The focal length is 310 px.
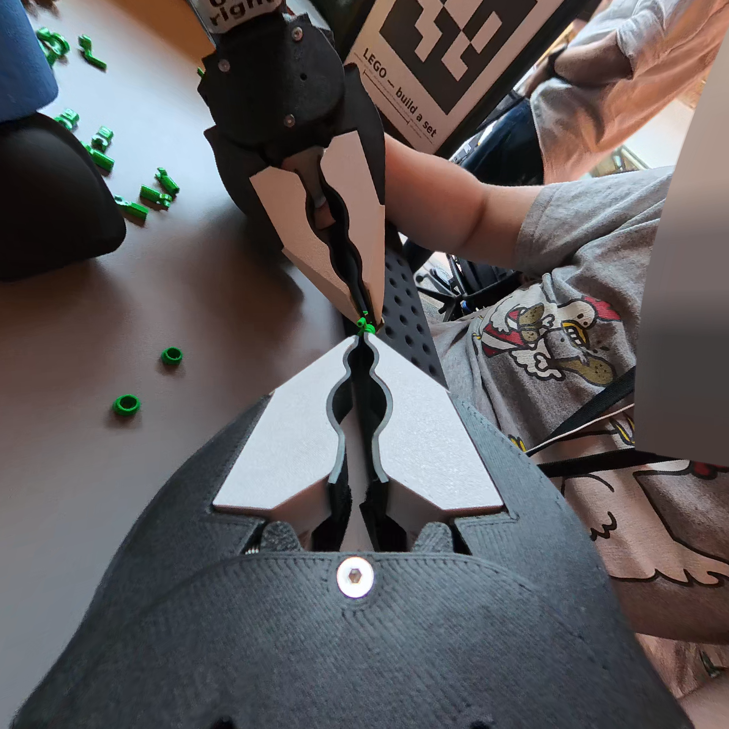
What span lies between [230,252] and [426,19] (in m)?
0.513

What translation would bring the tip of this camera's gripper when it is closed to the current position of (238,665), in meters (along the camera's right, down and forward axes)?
(-0.016, 0.055, -0.111)

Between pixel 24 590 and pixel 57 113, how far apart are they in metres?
0.207

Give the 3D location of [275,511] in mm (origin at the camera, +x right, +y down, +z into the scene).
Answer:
(-19, 31, 64)

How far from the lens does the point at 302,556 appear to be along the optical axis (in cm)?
5.3

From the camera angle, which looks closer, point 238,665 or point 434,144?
point 238,665

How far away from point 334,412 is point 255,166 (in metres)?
0.146

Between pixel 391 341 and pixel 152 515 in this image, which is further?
pixel 391 341

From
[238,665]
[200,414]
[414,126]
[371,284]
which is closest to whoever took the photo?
[238,665]

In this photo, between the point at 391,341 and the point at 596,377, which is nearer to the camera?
the point at 391,341

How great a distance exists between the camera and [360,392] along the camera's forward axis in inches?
8.01

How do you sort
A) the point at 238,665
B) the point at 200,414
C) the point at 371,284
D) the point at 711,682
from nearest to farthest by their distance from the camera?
the point at 238,665 < the point at 200,414 < the point at 371,284 < the point at 711,682

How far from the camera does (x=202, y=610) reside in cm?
4.7

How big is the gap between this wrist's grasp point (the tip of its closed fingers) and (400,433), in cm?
7.9

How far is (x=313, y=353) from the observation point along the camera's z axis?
19.8cm

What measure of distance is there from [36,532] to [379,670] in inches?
4.19

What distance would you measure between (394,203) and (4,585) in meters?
0.365

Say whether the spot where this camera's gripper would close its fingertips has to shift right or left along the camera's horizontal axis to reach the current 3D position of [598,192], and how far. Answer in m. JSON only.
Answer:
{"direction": "right", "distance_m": 0.250}

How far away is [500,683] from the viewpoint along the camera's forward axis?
40 millimetres

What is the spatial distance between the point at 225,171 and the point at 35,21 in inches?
5.42

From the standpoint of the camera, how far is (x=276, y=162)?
170mm

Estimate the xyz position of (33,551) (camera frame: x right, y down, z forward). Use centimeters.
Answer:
(-9.2, 5.2, 8.5)

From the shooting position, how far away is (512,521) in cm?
6.2

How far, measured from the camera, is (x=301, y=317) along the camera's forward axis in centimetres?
20.6

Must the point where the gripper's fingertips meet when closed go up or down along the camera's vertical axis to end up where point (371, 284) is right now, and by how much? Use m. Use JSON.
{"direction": "up", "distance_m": 0.030}

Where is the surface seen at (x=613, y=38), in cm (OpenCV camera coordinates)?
(65.9, -86.5, 81.1)

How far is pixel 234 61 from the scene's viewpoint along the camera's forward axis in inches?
6.09
